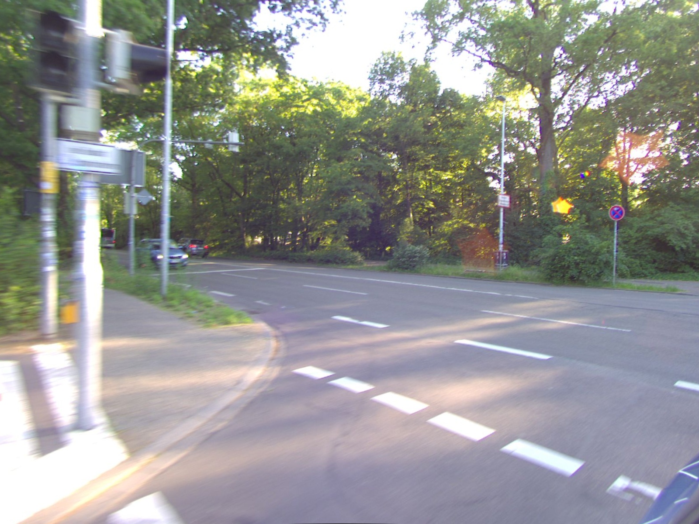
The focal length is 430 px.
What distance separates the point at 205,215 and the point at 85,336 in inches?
1580

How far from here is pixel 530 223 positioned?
2715 cm

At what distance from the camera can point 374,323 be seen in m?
8.33

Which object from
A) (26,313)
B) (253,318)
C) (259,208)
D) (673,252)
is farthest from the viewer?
(259,208)

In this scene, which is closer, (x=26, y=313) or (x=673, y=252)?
(x=26, y=313)

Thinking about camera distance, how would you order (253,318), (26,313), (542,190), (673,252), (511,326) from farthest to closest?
1. (542,190)
2. (673,252)
3. (253,318)
4. (511,326)
5. (26,313)

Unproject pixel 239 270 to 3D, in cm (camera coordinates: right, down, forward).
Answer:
(-533, 39, 2089)

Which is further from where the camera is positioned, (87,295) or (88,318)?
(87,295)

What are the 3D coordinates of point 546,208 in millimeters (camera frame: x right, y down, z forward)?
(11743, -3060, 25950)

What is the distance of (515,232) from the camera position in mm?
26877

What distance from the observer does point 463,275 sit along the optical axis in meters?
21.8

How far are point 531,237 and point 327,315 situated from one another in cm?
2172

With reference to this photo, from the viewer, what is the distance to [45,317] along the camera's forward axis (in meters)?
6.63

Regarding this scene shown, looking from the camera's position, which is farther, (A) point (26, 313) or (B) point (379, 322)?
(B) point (379, 322)

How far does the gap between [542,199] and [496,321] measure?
20.4 metres

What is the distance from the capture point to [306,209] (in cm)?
3042

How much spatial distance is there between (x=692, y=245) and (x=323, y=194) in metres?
20.9

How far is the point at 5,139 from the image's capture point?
19.3 metres

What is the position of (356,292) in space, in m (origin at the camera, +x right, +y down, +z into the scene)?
(0.21, 0.86, 12.96)

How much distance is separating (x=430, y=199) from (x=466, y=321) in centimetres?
3055

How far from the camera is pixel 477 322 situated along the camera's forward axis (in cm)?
847

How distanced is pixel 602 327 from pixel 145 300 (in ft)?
31.4

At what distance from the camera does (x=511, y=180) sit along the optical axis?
104 feet
